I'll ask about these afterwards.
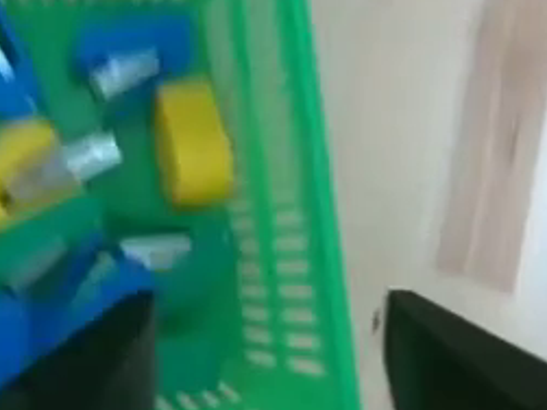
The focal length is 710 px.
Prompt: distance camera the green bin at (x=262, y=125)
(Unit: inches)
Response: 8.2 inches

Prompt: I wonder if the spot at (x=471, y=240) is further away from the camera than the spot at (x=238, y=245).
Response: yes

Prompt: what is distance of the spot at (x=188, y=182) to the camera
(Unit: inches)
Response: 8.3 inches

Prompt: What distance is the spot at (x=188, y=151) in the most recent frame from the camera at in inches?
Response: 8.3 inches

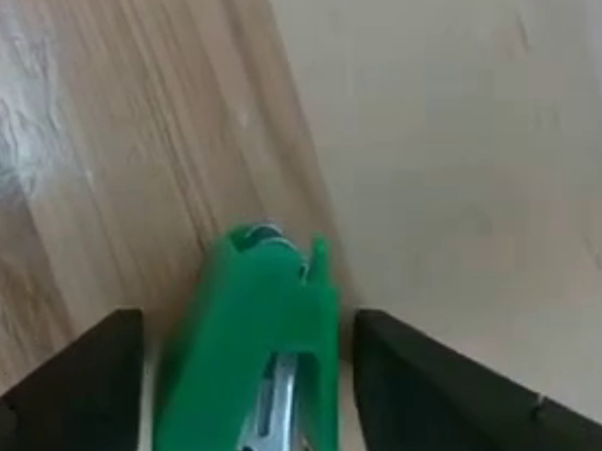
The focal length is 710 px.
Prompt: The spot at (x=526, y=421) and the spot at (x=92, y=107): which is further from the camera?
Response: the spot at (x=92, y=107)

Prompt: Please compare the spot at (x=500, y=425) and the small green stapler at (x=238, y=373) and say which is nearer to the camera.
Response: the spot at (x=500, y=425)

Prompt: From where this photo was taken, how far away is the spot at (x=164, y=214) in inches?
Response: 4.2 inches

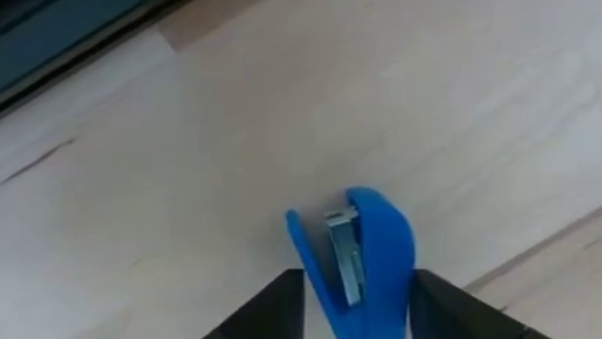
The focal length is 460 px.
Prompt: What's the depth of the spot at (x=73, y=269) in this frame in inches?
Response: 4.3 inches

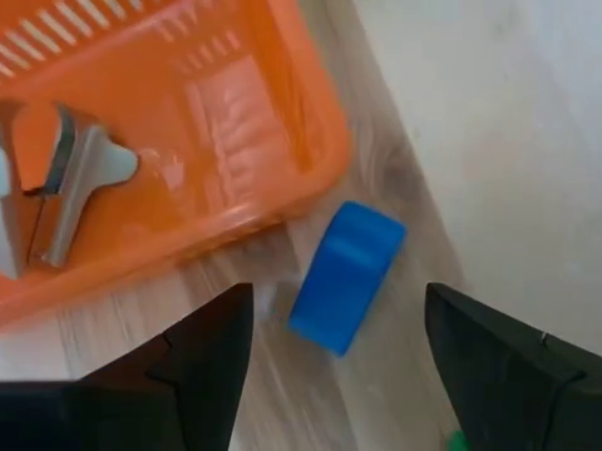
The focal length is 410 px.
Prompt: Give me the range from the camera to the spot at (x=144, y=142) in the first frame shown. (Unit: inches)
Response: 8.9 inches

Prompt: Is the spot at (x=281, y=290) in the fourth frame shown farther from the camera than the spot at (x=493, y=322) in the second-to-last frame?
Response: yes

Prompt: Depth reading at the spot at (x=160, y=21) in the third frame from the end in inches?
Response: 4.0 inches

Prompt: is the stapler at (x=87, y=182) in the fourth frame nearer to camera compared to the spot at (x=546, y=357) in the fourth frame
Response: no

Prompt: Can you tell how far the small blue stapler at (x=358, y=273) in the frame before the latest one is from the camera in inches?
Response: 4.1 inches

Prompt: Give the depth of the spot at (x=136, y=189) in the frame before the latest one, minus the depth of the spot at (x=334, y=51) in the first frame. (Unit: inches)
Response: -6.1 inches

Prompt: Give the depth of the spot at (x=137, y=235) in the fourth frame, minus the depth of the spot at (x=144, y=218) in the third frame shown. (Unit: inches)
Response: 1.0 inches

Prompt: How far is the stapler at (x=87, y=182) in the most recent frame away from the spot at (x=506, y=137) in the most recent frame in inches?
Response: 5.2 inches

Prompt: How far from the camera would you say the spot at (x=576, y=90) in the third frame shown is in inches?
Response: 4.5 inches

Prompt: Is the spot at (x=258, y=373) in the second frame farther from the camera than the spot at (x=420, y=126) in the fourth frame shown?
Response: no

